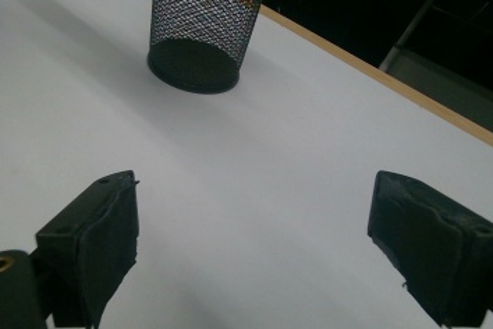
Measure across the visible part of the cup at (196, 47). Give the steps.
Real span ≈ 7.9 cm
Edge pixels: (149, 47), (245, 47)
Apparent span = 245 − 149 = 96 px
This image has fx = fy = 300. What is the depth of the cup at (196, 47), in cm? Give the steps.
Distance = focal length × real span ÷ apparent span = 300 × 7.9 ÷ 96 = 24.7 cm
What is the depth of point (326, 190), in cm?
21.0
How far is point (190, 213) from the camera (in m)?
0.169
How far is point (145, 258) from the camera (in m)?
0.146
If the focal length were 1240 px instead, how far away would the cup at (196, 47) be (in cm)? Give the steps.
Distance = focal length × real span ÷ apparent span = 1240 × 7.9 ÷ 96 = 102.0 cm
